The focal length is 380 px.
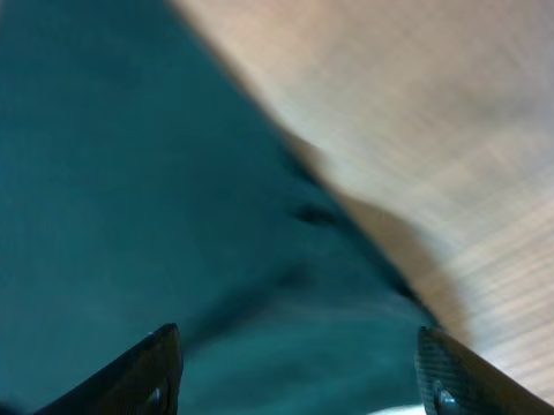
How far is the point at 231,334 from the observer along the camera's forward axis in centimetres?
24.5

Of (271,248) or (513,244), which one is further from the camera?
(271,248)

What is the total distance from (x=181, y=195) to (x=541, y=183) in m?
0.183

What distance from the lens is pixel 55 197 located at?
265 mm

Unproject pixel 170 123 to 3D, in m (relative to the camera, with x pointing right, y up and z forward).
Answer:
(-0.058, 0.046, 0.211)

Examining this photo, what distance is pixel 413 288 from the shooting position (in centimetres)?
18.7

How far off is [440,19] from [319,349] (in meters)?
0.183

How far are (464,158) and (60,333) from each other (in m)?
0.327

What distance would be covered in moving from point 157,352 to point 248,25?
15.1 centimetres

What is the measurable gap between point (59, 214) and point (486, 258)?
0.269 meters

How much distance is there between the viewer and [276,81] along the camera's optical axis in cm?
18.0

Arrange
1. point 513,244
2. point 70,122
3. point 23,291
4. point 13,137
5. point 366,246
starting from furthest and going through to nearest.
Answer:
point 23,291 → point 13,137 → point 70,122 → point 366,246 → point 513,244

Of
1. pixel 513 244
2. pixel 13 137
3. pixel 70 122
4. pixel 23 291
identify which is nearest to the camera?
pixel 513 244

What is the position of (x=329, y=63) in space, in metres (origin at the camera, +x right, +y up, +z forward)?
(0.024, 0.065, 0.168)

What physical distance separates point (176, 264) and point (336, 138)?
0.132m

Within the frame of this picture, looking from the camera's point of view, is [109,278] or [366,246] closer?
[366,246]

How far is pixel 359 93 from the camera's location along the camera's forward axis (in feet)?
0.547

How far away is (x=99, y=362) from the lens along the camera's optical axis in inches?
12.21

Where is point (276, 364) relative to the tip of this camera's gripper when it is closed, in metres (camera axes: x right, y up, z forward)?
(-0.007, -0.066, 0.144)

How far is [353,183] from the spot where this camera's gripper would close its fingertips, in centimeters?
10.3

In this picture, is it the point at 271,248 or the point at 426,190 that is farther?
the point at 271,248

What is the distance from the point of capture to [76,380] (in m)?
0.330

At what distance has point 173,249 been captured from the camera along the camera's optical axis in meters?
0.239

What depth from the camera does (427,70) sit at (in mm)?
153

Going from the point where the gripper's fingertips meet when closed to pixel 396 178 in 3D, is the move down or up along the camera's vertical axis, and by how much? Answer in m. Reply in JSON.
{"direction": "up", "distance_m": 0.048}

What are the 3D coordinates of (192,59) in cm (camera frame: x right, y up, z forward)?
(-4.3, 7.5, 19.3)

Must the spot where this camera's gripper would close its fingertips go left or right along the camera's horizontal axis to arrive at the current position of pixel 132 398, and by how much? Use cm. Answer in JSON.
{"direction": "left", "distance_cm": 3.4}
